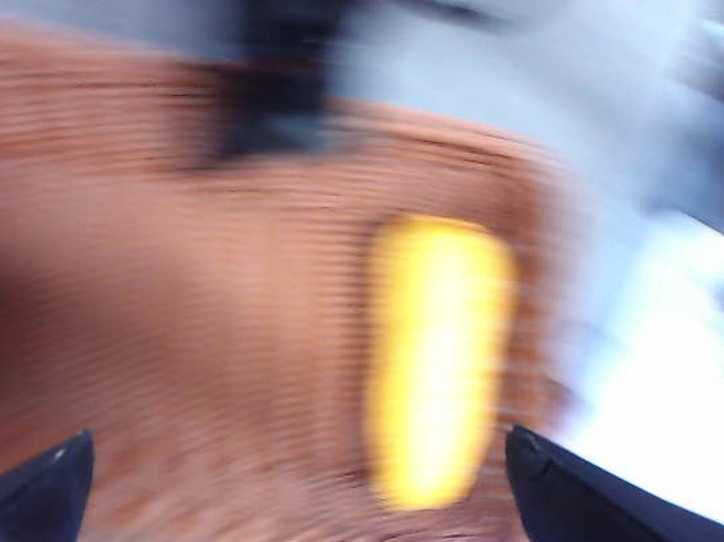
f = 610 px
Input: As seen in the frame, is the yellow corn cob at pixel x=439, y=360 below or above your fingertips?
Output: above
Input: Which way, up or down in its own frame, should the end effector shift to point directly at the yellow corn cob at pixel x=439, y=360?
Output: down
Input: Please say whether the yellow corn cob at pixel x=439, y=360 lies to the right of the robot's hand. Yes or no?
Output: yes
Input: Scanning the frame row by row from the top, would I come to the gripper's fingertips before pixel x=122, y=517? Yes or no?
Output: yes
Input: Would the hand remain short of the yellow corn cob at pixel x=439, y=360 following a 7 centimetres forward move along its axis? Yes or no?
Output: yes
